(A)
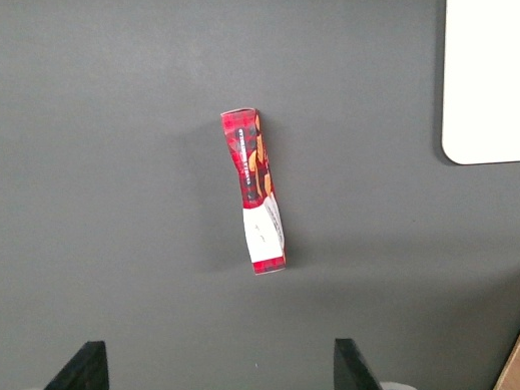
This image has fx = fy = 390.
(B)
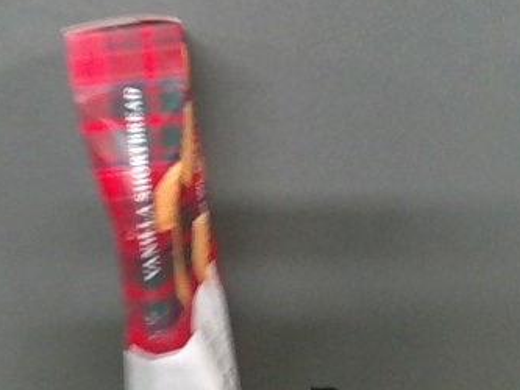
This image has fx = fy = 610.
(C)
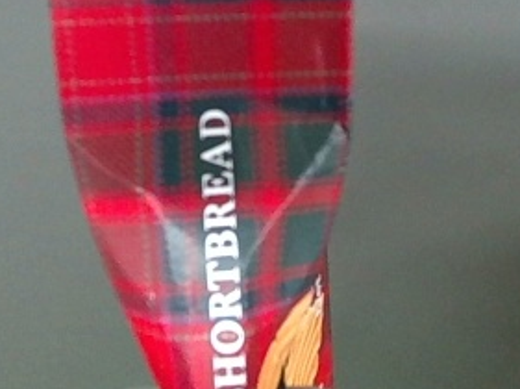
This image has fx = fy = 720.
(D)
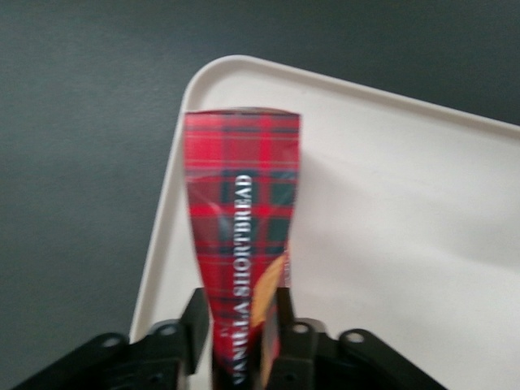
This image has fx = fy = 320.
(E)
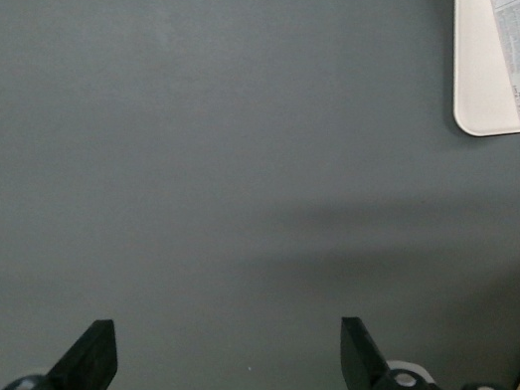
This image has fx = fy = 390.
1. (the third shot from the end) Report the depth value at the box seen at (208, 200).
103 mm
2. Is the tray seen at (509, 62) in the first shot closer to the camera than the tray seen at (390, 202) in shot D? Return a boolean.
False
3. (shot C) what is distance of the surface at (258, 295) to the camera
107 mm
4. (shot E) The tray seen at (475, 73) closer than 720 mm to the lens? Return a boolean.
True
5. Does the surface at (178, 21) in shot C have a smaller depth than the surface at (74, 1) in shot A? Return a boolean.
True
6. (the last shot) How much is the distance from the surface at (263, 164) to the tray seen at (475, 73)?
280 mm
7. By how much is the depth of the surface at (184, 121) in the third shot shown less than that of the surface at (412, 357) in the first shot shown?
532 mm
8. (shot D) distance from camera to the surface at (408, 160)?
208 mm
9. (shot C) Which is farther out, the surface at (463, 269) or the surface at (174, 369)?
The surface at (463, 269)
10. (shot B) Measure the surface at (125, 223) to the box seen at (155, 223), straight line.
11 mm
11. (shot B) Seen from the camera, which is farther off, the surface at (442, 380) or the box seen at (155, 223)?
The surface at (442, 380)
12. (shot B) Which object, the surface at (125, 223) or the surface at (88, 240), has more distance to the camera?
The surface at (88, 240)
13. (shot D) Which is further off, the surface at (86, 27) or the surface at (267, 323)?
The surface at (86, 27)
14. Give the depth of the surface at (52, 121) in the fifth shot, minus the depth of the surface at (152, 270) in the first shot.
-123 mm
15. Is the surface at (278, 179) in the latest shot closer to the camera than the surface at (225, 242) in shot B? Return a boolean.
False
